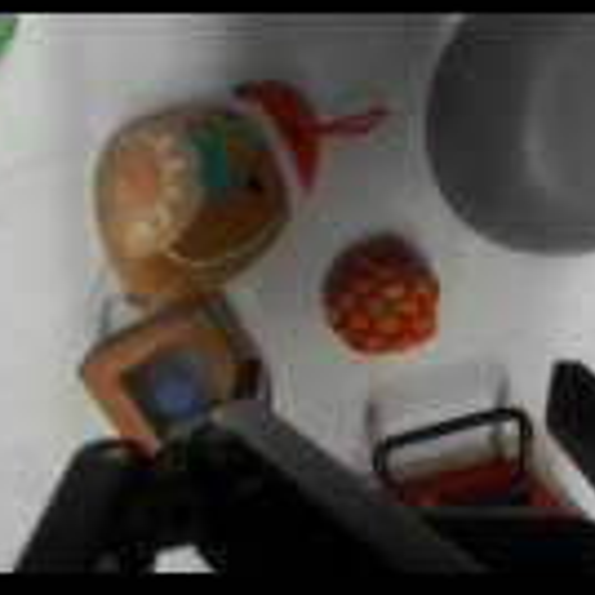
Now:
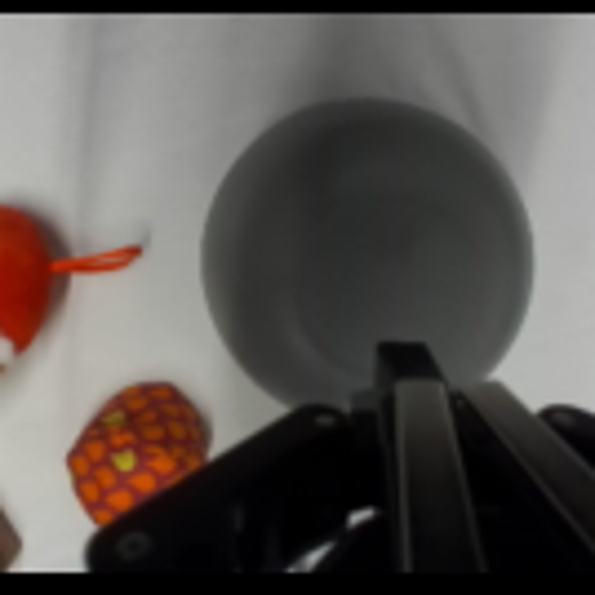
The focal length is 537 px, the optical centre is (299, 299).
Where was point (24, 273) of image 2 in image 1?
[308, 132]
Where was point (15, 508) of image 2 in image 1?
[267, 355]
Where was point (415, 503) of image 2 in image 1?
on the gripper
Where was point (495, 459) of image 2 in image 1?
on the gripper
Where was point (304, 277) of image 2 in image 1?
[550, 113]
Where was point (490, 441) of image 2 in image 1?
on the gripper
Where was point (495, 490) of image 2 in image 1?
on the gripper
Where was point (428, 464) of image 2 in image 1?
on the gripper
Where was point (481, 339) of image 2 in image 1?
out of view
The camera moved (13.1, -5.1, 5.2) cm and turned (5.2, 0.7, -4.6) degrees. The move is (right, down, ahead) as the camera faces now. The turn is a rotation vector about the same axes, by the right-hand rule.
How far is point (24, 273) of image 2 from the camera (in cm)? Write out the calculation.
Same point in image 1: (308, 132)
Lens distortion: small
With the camera's turn undone = (308, 132) rotated by (-5.2, -0.7, 4.6) degrees = (312, 185)
Parallax in x = 312 - 24 = 288 px
Pixels from centre = 312 - 299 = 13 px
Depth = (focal length * move right - pixels from centre * move ahead) / parallax = (537 * 13.1 - 13 * 5.2) / 288 = (7034.7 - 67.6) / 288 = 6967.1 / 288 = 24.2 cm
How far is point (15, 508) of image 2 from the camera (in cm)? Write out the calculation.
Same point in image 1: (267, 355)
Lens distortion: small
With the camera's turn undone = (267, 355) rotated by (-5.2, -0.7, 4.6) degrees = (254, 402)
Parallax in x = 254 - 15 = 239 px
Pixels from centre = 254 - 299 = -45 px
Depth = (focal length * move right - pixels from centre * move ahead) / parallax = (537 * 13.1 - (-45) * 5.2) / 239 = (7034.7 - (-234)) / 239 = 7268.7 / 239 = 30.4 cm
